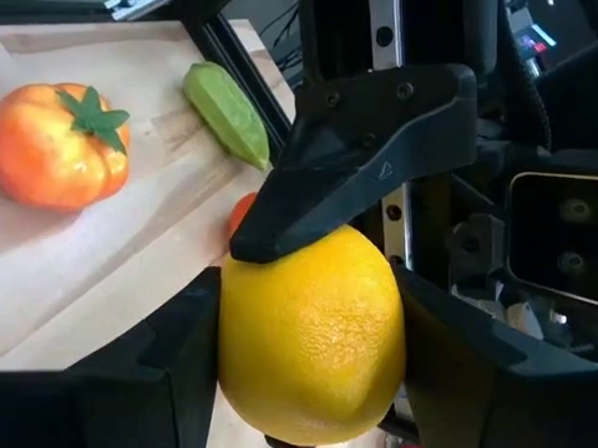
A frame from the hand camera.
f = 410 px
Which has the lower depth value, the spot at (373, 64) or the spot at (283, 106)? Weighing the spot at (373, 64) against the spot at (283, 106) for camera distance, the nearer is the spot at (373, 64).
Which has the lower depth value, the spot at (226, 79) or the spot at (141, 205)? Weighing the spot at (226, 79) against the spot at (141, 205) for camera distance, the nearer is the spot at (141, 205).
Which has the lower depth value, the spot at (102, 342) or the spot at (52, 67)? Weighing the spot at (102, 342) against the spot at (52, 67) for camera distance, the nearer is the spot at (102, 342).
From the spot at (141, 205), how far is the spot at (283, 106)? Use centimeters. distance from the spot at (141, 205) to the spot at (283, 106) is roughly 34.1cm
